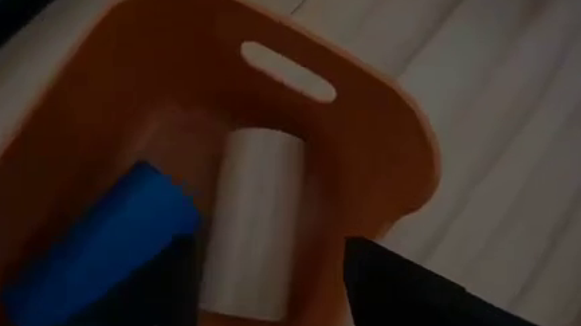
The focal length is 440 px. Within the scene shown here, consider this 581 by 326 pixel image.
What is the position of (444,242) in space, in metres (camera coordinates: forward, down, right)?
(0.173, 0.031, 0.059)

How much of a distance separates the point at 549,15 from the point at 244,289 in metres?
0.186

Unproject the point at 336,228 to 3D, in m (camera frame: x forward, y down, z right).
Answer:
(0.148, 0.022, 0.015)

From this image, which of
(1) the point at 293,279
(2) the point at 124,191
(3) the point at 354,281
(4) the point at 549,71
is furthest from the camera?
(4) the point at 549,71

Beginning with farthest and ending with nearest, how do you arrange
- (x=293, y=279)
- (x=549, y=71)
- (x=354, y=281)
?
(x=549, y=71) > (x=293, y=279) > (x=354, y=281)

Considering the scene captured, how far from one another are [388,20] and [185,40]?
0.100 meters

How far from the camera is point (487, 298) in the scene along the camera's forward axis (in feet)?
0.562

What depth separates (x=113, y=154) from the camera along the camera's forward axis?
0.140m

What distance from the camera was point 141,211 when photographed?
0.385 ft

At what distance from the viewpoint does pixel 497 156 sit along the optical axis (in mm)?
188

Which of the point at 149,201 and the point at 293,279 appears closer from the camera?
the point at 149,201

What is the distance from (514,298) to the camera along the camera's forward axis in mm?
173

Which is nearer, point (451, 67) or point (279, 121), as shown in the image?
point (279, 121)

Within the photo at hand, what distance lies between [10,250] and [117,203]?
0.031 meters

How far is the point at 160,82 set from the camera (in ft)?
0.462

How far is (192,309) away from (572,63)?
0.201 metres

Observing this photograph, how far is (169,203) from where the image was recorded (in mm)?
120

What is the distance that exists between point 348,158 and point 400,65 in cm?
6.4

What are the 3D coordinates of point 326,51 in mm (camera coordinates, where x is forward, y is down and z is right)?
(120, -30, 9)

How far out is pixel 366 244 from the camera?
10.2cm

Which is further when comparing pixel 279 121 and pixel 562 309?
pixel 562 309

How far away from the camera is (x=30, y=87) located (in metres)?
0.154
